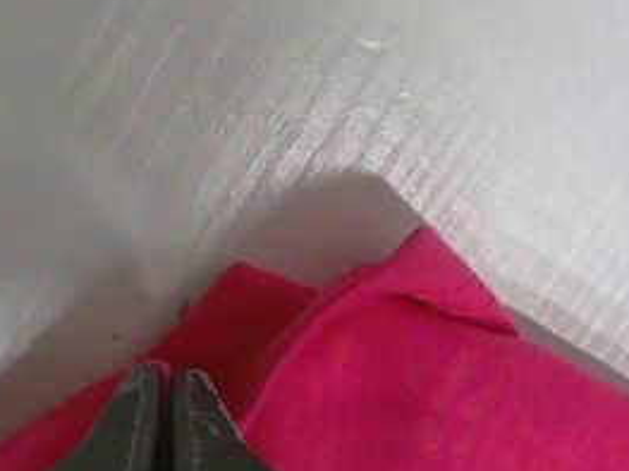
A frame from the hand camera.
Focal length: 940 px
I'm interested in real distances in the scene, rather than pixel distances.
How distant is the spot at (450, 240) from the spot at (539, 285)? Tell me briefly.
Approximately 0.8 inches.
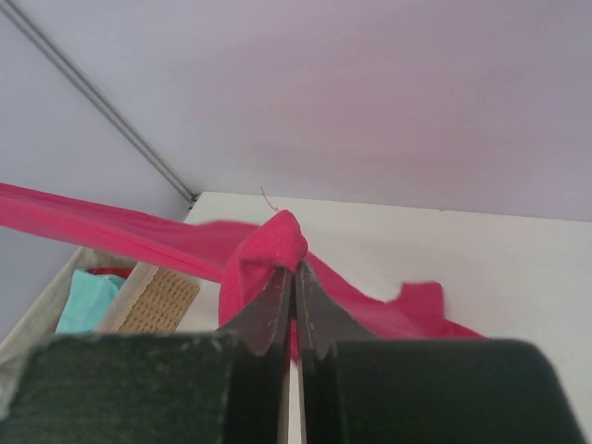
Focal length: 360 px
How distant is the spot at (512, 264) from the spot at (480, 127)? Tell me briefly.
Approximately 9.6 inches.
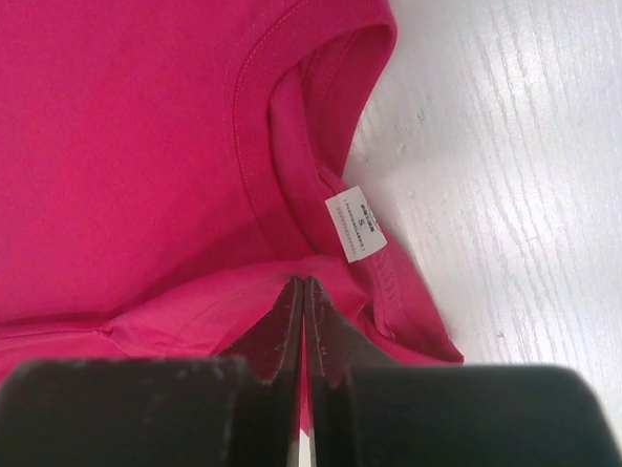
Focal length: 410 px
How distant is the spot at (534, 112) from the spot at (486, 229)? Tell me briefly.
Approximately 2.1 inches.
